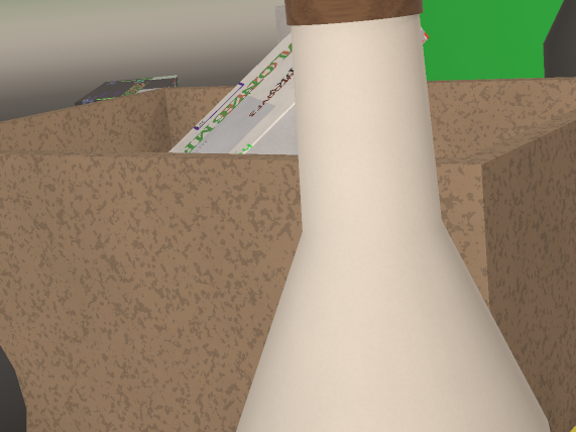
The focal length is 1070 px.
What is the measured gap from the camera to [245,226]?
0.467 meters

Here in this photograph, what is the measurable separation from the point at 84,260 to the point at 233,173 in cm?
10.9

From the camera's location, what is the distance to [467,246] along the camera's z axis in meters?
0.407

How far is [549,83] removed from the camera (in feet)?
2.074

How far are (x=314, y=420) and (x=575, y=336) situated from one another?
28.9 centimetres

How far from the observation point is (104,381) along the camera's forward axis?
542 mm

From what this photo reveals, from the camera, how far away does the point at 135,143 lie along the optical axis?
77.8 cm

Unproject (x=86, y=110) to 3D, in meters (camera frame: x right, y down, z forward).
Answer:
(-0.137, -0.072, 0.737)

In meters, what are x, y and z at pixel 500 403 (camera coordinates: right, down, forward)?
(0.046, 0.041, 0.233)

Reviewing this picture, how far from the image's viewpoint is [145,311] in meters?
0.514

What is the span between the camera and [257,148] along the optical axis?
55.0 cm

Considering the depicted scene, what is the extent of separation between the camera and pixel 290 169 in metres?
0.446

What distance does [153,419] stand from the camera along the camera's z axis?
1.733ft

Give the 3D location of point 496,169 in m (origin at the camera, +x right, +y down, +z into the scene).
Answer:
(0.080, -0.018, 0.408)
